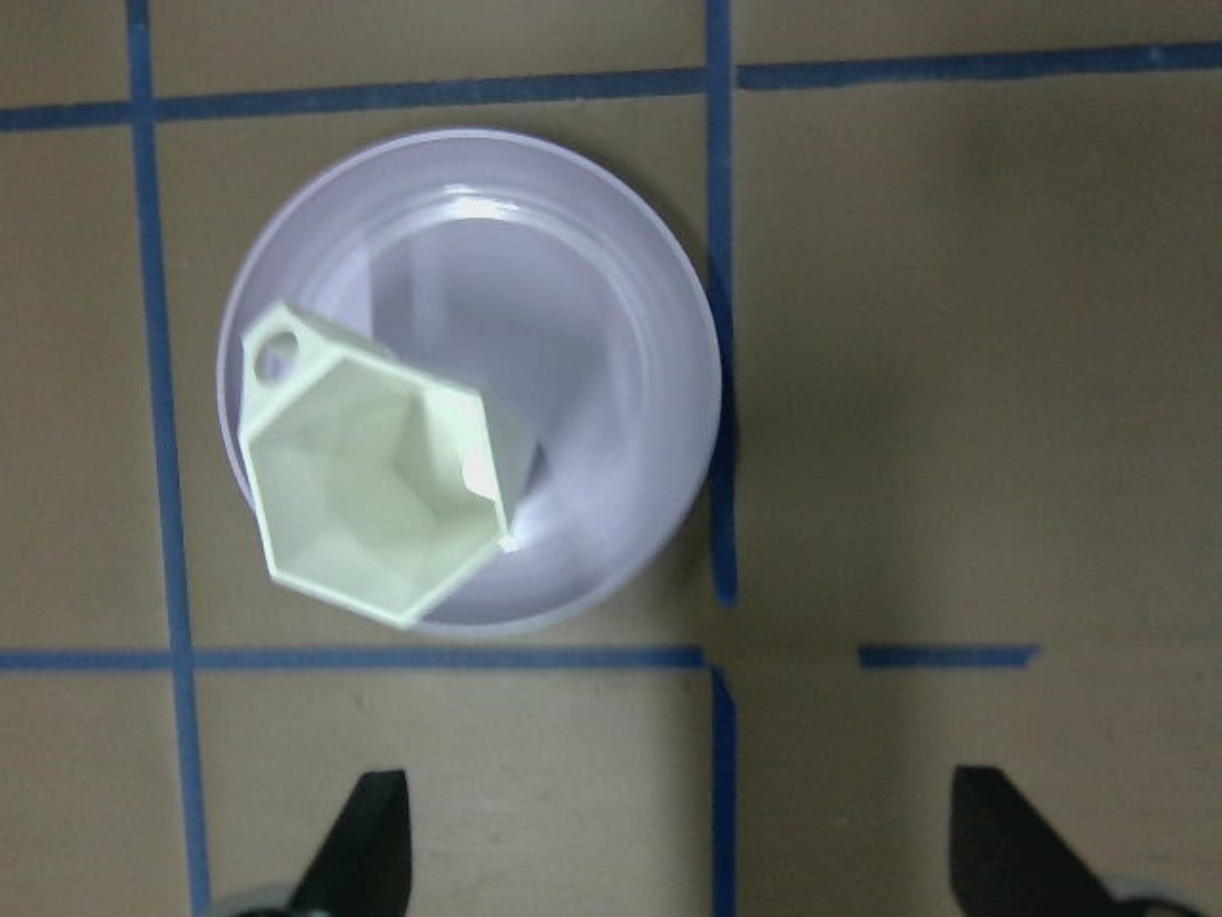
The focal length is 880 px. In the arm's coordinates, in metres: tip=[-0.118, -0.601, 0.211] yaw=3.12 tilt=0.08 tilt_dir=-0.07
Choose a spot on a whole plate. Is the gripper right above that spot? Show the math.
Whole plate: at (485, 253)
Where the gripper would land: (686, 547)
Error right in the image: about -0.081 m
Error up in the image: about 0.121 m
Image right, in the arm's axes = (cos(yaw), sin(yaw)) = (cos(3.12), sin(3.12)) = (-1.000, 0.022)
Image up, in the arm's axes = (-sin(yaw), cos(yaw)) = (-0.022, -1.000)
Move = error right * image right + error up * image up = -0.081 * (-1.000, 0.022) + 0.121 * (-0.022, -1.000) = (0.078, -0.123) m
Target = tip + move = (-0.118, -0.601) + (0.078, -0.123) = (-0.040, -0.724) m
Length of the move = sqrt(0.078^2 + (-0.123)^2) = 0.146 m
Lined up (within 0.02 m)? 0.146 >= 0.02, so no
